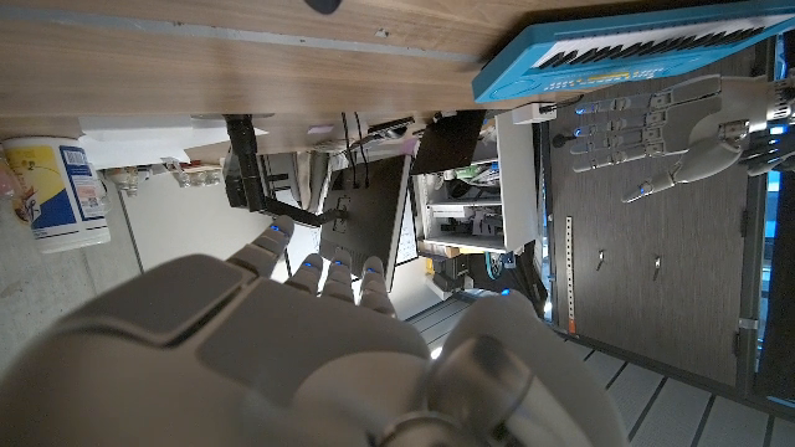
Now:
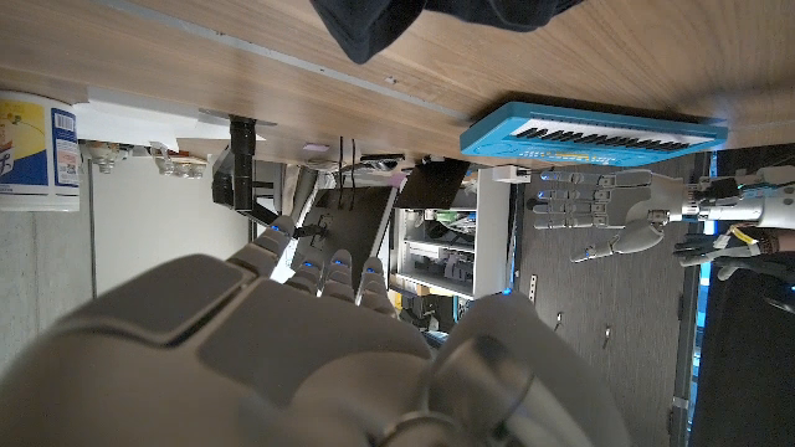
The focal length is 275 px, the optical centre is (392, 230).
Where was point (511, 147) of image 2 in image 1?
[533, 82]
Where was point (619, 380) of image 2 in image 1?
[674, 310]
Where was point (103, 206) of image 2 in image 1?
[140, 227]
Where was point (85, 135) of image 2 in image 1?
[102, 165]
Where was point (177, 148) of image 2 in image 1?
[188, 159]
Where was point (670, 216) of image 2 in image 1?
[749, 126]
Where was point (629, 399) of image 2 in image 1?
[687, 327]
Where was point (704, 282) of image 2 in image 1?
[773, 188]
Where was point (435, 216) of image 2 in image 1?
[455, 174]
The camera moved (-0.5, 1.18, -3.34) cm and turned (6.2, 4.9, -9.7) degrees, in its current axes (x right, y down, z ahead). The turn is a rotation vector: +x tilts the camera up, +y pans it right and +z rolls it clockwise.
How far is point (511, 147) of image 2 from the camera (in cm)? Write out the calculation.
Match in image 1: (533, 82)
Lens distortion: small, but non-square pixels can throw off triangulation
Depth ≈ 48.0 cm
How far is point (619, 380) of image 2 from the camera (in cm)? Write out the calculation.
Match in image 1: (674, 310)
Lens distortion: small, but non-square pixels can throw off triangulation
Depth ≈ 186.9 cm
